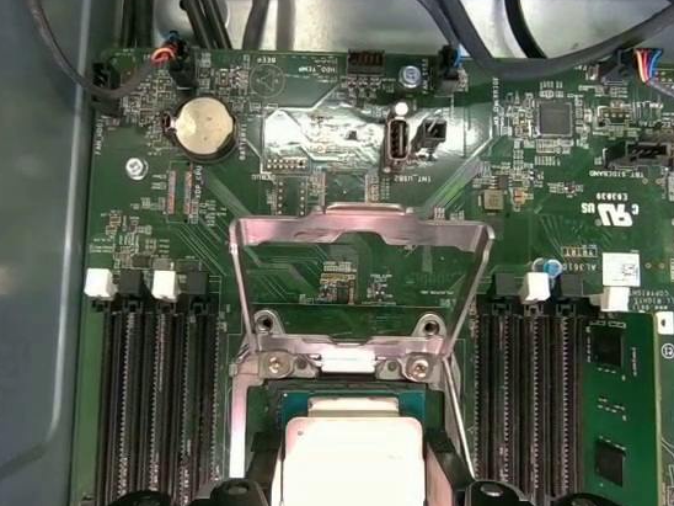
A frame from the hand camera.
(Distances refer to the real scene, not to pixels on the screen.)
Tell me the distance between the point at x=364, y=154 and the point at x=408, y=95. 2.7 cm.
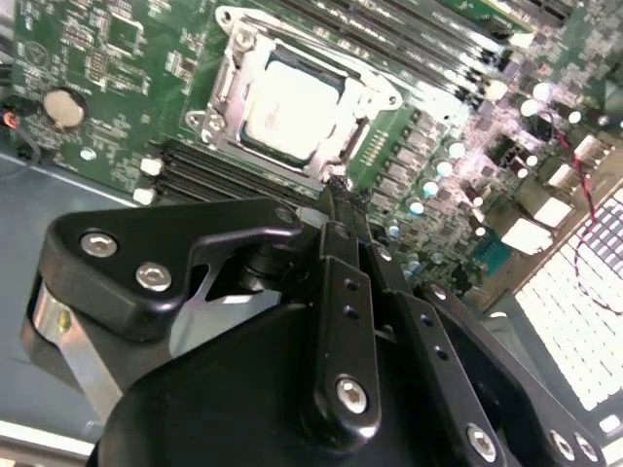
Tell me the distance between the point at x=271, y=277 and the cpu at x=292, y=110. 12.1 cm.
